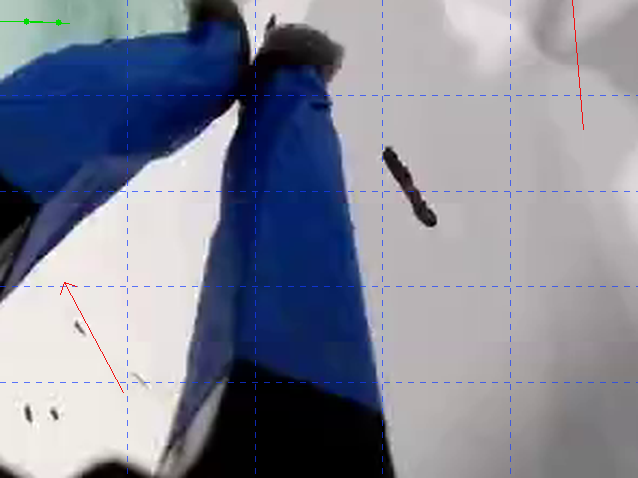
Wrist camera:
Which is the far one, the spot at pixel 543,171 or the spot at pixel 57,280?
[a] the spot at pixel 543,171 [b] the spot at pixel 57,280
[b] the spot at pixel 57,280
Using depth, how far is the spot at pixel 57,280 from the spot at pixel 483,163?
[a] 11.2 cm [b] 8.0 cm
[a] 11.2 cm
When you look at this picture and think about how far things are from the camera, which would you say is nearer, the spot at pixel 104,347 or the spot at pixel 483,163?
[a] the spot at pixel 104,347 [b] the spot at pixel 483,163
[b] the spot at pixel 483,163
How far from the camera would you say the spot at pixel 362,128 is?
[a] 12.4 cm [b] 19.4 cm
[b] 19.4 cm
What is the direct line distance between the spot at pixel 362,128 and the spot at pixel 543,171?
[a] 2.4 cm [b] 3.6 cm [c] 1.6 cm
[b] 3.6 cm
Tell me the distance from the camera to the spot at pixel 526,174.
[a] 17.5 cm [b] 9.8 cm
[a] 17.5 cm
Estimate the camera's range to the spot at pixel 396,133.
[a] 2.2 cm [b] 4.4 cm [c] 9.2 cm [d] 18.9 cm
[d] 18.9 cm
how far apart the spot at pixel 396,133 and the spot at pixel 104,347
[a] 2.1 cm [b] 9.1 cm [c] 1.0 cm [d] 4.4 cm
[b] 9.1 cm
